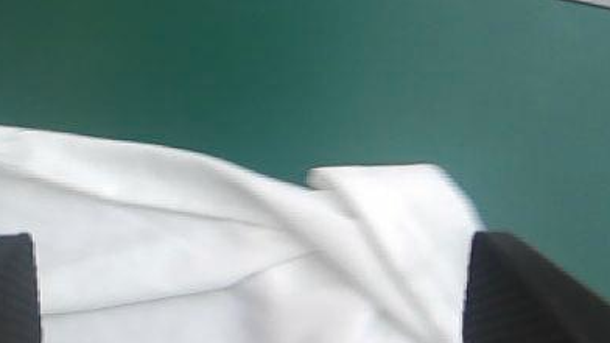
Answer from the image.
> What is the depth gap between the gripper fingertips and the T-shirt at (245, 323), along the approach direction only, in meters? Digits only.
0.217
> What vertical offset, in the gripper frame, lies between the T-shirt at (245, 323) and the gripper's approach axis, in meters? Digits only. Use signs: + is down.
0.176
